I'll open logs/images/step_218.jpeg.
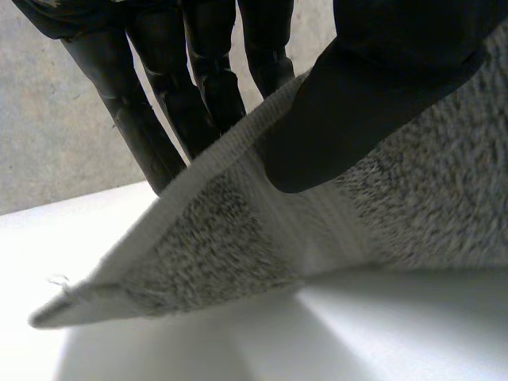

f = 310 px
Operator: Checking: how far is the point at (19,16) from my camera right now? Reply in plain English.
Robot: 431 millimetres or so.
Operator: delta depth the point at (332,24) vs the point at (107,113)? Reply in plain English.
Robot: Approximately 130 millimetres.
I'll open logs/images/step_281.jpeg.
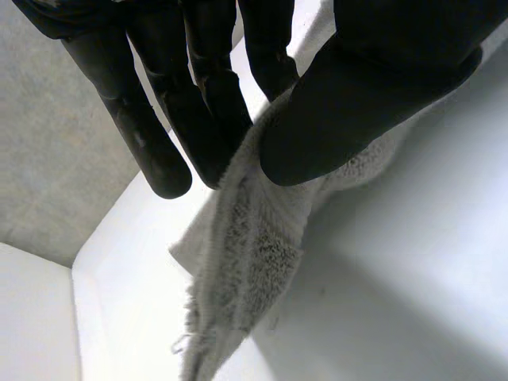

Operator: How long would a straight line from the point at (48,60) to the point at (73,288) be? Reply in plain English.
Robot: Approximately 447 millimetres.
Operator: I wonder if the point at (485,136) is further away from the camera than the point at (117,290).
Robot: no
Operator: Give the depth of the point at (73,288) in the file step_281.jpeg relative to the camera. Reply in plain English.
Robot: About 629 millimetres.
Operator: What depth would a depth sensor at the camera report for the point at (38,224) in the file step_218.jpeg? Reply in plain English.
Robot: The point at (38,224) in the file step_218.jpeg sits about 359 millimetres away.
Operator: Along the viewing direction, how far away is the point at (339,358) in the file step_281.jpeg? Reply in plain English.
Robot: It's roughly 229 millimetres from the lens.
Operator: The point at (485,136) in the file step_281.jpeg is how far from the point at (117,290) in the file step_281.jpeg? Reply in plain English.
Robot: The distance is about 516 millimetres.
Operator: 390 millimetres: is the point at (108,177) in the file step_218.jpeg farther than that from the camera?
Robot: yes
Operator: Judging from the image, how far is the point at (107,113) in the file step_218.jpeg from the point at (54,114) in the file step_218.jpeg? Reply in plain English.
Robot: About 72 millimetres, straight-line.
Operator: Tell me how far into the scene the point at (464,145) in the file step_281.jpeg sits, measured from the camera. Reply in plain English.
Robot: Looks like 250 millimetres.
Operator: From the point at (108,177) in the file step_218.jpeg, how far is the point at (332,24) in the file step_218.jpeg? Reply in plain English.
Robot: My estimate is 519 millimetres.
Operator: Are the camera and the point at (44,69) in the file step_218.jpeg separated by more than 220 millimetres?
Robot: yes
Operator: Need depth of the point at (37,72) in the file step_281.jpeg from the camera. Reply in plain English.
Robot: 584 millimetres from the camera.
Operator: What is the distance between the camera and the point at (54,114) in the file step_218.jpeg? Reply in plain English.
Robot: Estimated at 467 millimetres.
